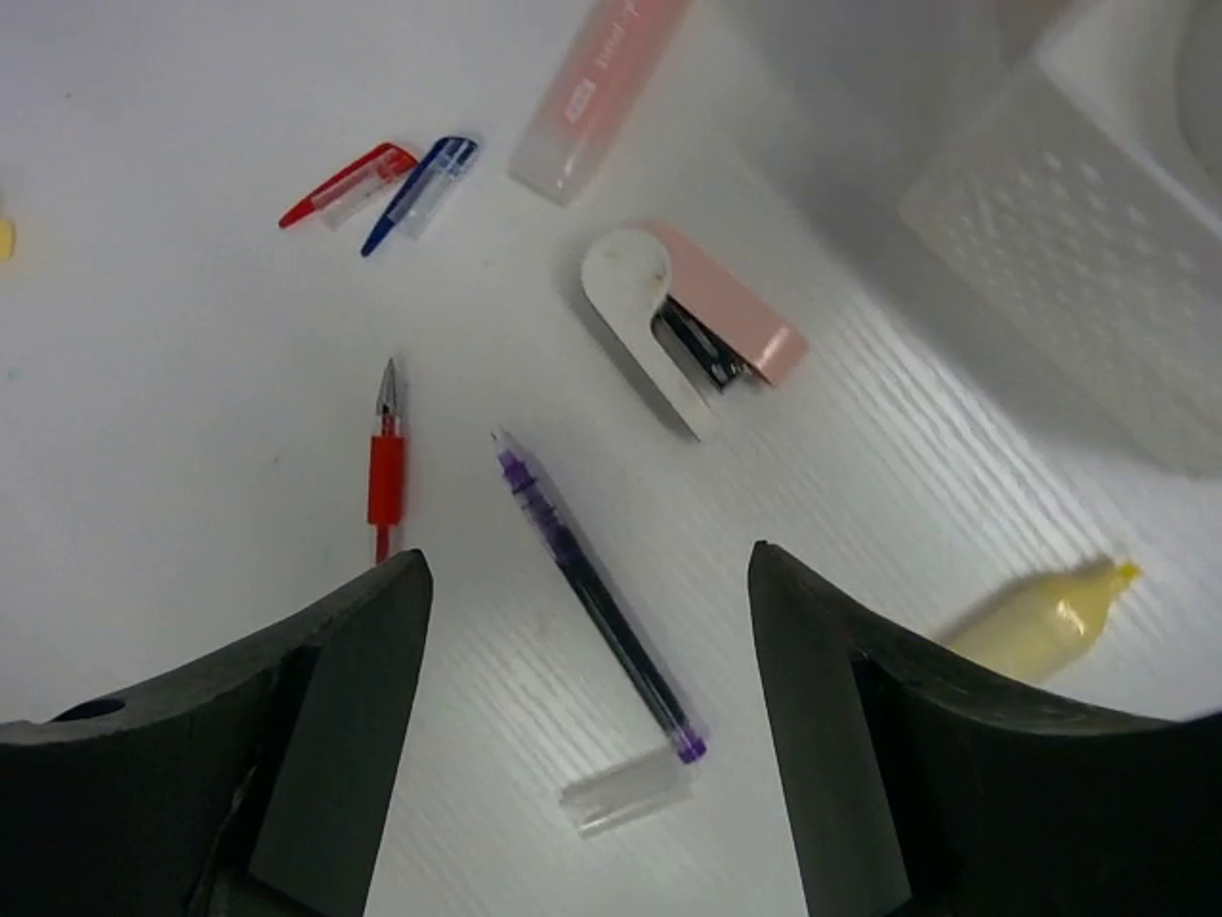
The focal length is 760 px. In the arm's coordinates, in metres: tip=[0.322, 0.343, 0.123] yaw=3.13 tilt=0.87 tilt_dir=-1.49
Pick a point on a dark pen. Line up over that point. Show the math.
Dark pen: at (554, 547)
Spot straight below the gripper: (633, 521)
Gap right in the picture ≈ -0.025 m
Gap up in the picture ≈ -0.008 m
Picture right, in the arm's axes = (cos(yaw), sin(yaw)) = (cos(3.13), sin(3.13)) = (-1.000, 0.012)
Picture up, in the arm's axes = (-sin(yaw), cos(yaw)) = (-0.012, -1.000)
Move = gap right × picture right + gap up × picture up = -0.025 × (-1.000, 0.012) + (-0.008) × (-0.012, -1.000) = (0.025, 0.008) m
Target = tip + move = (0.322, 0.343) + (0.025, 0.008) = (0.347, 0.351) m
Distance to move = √(0.025² + 0.008²) = 0.026 m
Lined up before moving (within 0.02 m)? 0.026 ≥ 0.02, so no
